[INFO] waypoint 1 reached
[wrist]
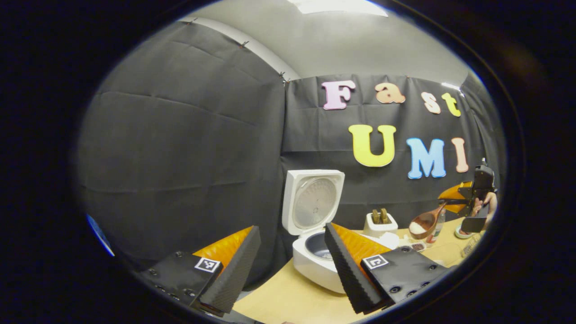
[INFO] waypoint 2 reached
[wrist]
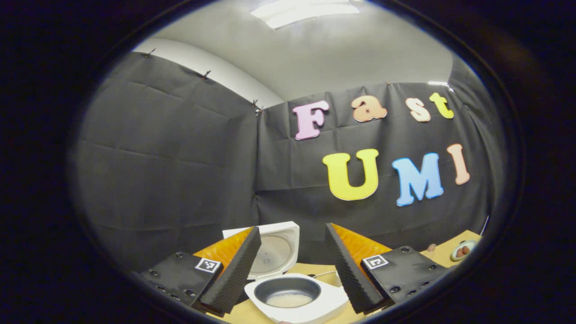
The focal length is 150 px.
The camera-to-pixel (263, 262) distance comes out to 14.7 inches.
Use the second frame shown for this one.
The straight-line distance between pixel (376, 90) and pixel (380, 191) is 33.8 inches.
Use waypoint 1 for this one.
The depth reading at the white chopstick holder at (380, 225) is 18.7 inches.
